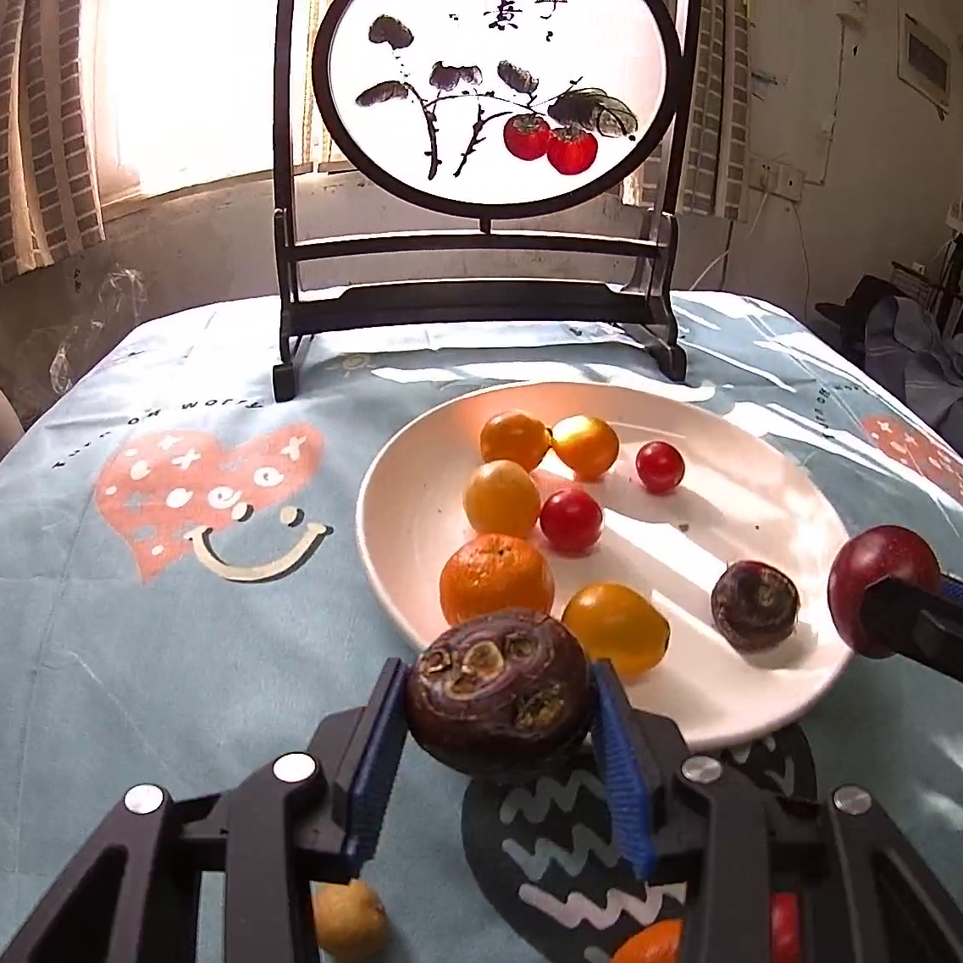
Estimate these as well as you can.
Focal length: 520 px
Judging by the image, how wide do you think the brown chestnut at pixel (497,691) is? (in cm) 4.0 cm
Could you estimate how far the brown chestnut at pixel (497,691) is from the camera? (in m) 0.104 m
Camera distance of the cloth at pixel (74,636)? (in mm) 191 mm
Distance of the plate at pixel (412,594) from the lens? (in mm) 211 mm
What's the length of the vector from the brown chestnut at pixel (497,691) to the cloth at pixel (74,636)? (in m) 0.227 m
